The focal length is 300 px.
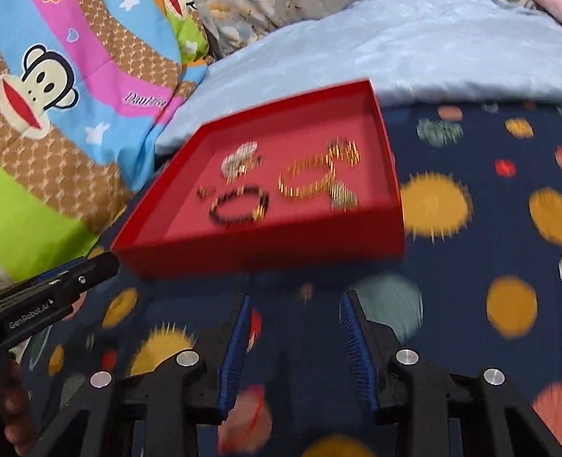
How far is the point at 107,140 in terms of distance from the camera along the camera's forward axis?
18.97 inches

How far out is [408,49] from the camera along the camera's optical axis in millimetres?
421

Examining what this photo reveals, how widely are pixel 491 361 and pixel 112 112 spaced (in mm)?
699

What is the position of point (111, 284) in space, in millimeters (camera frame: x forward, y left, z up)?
(288, 189, -61)

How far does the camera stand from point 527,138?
21.8 centimetres

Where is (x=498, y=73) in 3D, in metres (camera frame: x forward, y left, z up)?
(0.272, -0.281, 0.204)

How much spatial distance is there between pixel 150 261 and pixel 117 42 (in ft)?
2.306

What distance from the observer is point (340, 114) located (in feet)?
1.157

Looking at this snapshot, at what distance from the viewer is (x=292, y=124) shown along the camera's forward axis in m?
0.375

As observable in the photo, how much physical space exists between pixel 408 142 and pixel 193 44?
88.4 centimetres

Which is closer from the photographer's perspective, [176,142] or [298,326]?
[298,326]

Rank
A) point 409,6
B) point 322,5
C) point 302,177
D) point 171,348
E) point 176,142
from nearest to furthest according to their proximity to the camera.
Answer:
1. point 171,348
2. point 302,177
3. point 176,142
4. point 409,6
5. point 322,5

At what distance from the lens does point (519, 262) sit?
14.4cm

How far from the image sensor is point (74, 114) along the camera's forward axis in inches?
18.25

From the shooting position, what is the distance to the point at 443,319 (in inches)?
5.67

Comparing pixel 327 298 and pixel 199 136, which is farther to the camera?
pixel 199 136

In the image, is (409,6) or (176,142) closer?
(176,142)

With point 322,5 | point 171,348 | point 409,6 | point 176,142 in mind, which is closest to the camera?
point 171,348

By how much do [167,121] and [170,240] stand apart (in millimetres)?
418

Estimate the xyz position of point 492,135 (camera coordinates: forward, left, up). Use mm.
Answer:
(240, -217, 97)

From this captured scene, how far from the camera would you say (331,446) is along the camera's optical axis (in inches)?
4.67

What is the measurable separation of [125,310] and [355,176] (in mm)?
252

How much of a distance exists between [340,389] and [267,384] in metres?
0.043
